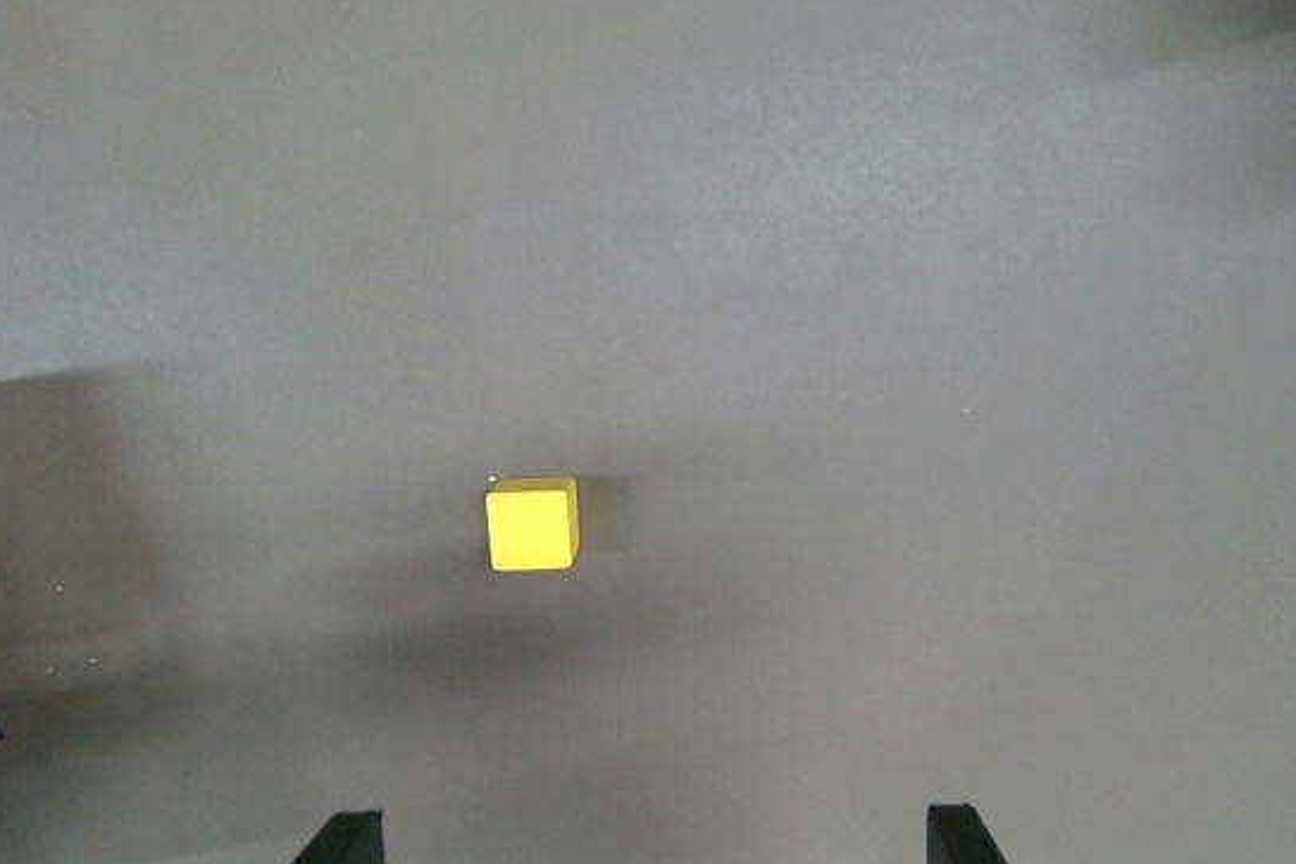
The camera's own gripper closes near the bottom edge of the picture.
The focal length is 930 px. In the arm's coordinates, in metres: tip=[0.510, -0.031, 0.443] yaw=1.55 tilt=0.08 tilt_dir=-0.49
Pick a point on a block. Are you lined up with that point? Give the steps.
Block: pixel (532, 527)
Spot straight below the gripper: (720, 451)
Gap right in the image ≈ -0.111 m
Gap up in the image ≈ -0.037 m
Image right, in the arm's axes = (cos(yaw), sin(yaw)) = (cos(1.55), sin(1.55)) = (0.021, 1.000)
Image up, in the arm's axes = (-sin(yaw), cos(yaw)) = (-1.000, 0.021)
Move = gap right * image right + gap up * image up = -0.111 * (0.021, 1.000) + (-0.037) * (-1.000, 0.021) = (0.035, -0.112) m
Target = tip + move = (0.510, -0.031) + (0.035, -0.112) = (0.545, -0.143) m
Distance to move = sqrt(0.035^2 + (-0.112)^2) = 0.117 m
Lined up (within 0.02 m)? 0.117 >= 0.02, so no
